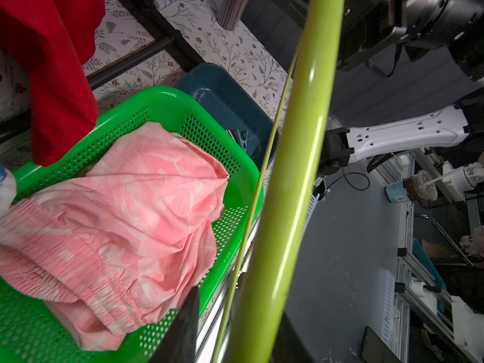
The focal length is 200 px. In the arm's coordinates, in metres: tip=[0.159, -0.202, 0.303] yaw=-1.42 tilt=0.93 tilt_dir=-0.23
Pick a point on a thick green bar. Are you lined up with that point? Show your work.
Thick green bar: pixel (295, 175)
Going straight down, the gripper lands at: (157, 277)
Offset right in the image ≈ -0.007 m, ignoring height (the point only appears right of the landing spot because of the viewpoint)
Offset up in the image ≈ 0.035 m
Image right, in the arm's axes = (cos(yaw), sin(yaw)) = (cos(-1.42), sin(-1.42)) = (0.150, -0.989)
Image up, in the arm's axes = (-sin(yaw), cos(yaw)) = (0.989, 0.150)
Move = offset right × image right + offset up × image up = -0.007 × (0.150, -0.989) + 0.035 × (0.989, 0.150) = (0.034, 0.012) m
Goal = tip + move = (0.159, -0.202) + (0.034, 0.012) = (0.193, -0.190) m
Length of the move = √(0.034² + 0.012²) = 0.036 m
Lined up (within 0.02 m)? 0.036 ≥ 0.02, so no
